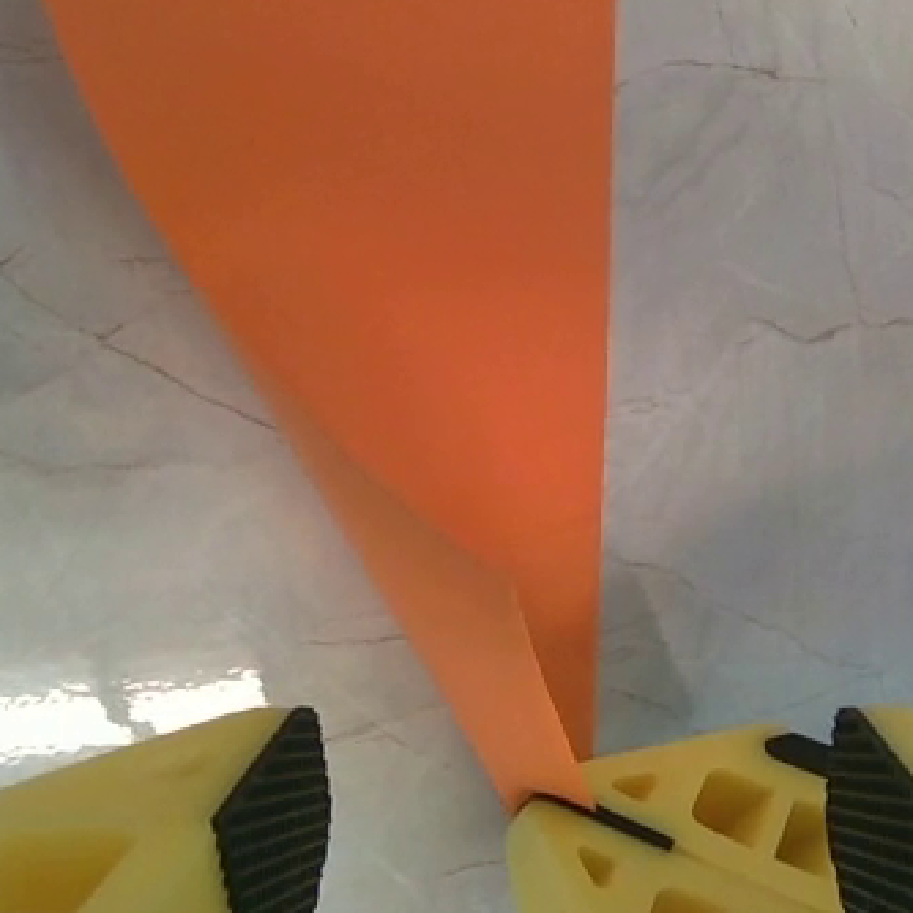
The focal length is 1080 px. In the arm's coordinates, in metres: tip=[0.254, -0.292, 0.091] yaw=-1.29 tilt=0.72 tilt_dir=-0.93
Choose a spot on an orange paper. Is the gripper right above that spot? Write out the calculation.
Orange paper: at (343, 50)
Spot straight below the gripper: (238, 525)
Gap right in the image ≈ 0.017 m
Gap up in the image ≈ 0.064 m
Image right, in the arm's axes = (cos(yaw), sin(yaw)) = (cos(-1.29), sin(-1.29)) = (0.277, -0.961)
Image up, in the arm's axes = (-sin(yaw), cos(yaw)) = (0.961, 0.277)
Move = gap right · image right + gap up · image up = 0.017 · (0.277, -0.961) + 0.064 · (0.961, 0.277) = (0.066, 0.001) m
New position = tip + move = (0.254, -0.292) + (0.066, 0.001) = (0.320, -0.291) m
Distance to move = √(0.066² + 0.001²) = 0.066 m
Lined up (within 0.02 m)? 0.066 ≥ 0.02, so no
